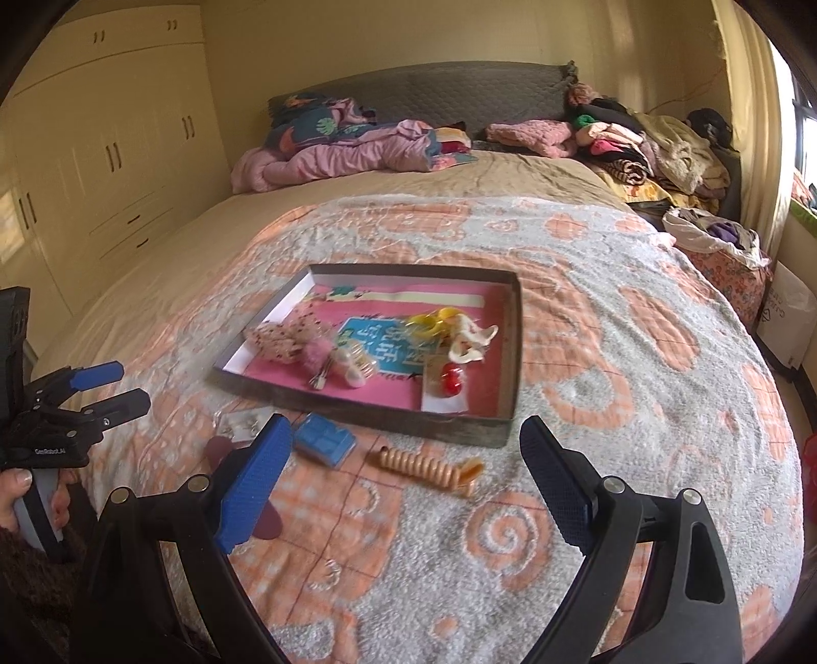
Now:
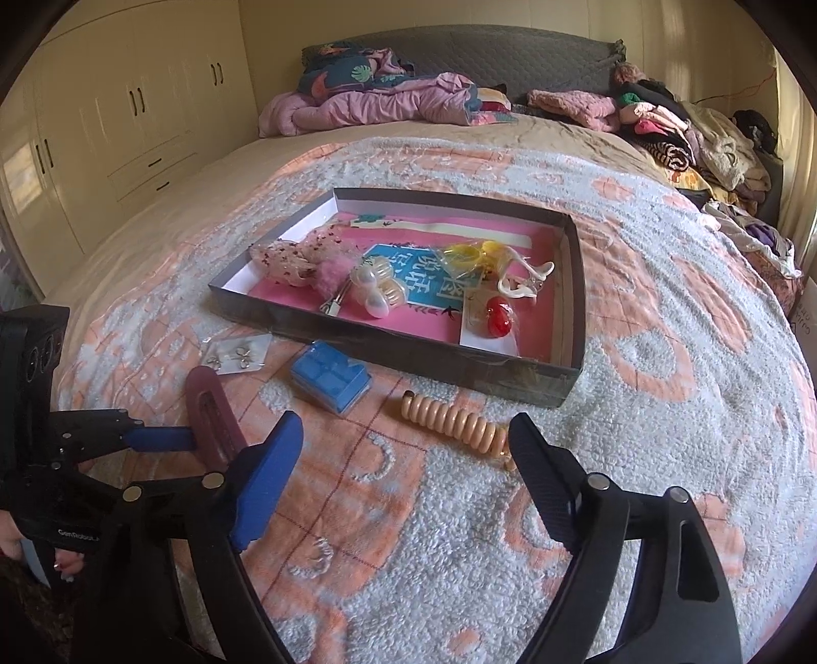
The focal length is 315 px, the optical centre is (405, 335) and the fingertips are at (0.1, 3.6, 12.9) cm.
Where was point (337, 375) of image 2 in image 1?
[329, 439]
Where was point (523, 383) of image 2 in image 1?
[472, 432]
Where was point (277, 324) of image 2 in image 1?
[275, 397]
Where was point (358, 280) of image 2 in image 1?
[338, 359]
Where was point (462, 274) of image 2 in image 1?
[422, 343]
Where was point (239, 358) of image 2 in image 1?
[249, 428]
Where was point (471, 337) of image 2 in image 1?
[430, 399]
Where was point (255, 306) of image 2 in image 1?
[254, 383]
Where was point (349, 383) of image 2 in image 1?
[339, 444]
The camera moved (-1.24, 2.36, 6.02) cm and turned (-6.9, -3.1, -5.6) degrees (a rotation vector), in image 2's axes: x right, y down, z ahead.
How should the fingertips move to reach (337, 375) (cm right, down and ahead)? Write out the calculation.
Same point in image 1: (329, 439)
Lens distortion: too large to triangulate
Depth by eye ≈ 18.0 cm
Right of the camera = (x - centre x) * depth / focal length = (337 - 405) * 18.0 / 315 = -3.9 cm
Down from the camera = (y - centre y) * depth / focal length = (375 - 335) * 18.0 / 315 = 2.3 cm
Offset = (right, down, depth) - fingertips = (-3.9, 2.3, 18.0) - (0.1, 3.6, 12.9) = (-4.0, -1.3, 5.1) cm
Between the fingers? no
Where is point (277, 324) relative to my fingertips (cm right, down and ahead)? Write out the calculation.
Same point in image 1: (275, 397)
Lens distortion: too large to triangulate
Depth by eye ≈ 23.1 cm
Right of the camera ≈ -10.0 cm
Down from the camera ≈ -0.9 cm
Offset = (right, down, depth) - fingertips = (-10.0, -0.9, 23.1) - (0.1, 3.6, 12.9) = (-10.1, -4.5, 10.2) cm
Between the fingers? no
